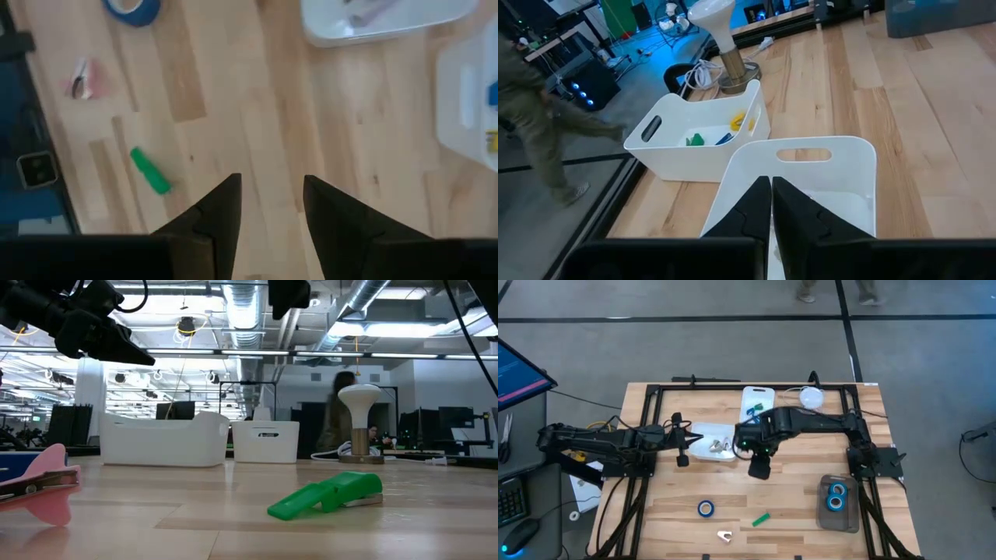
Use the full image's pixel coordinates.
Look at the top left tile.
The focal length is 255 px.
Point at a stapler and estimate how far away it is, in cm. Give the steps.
Pixel: (150, 171)
Endpoints: (131, 150), (167, 192)
Apparent size = √((167 - 131)² + (192 - 150)²) = 55 px
Actual size ≈ 7.6 cm
Depth = focal length × actual size / apparent size = 255 × 7.6 / 55 = 35.2 cm
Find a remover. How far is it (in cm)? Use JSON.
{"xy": [82, 75], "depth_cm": 33.2}
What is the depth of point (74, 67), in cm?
33.9
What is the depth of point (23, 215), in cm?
38.2
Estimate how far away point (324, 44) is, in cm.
29.4
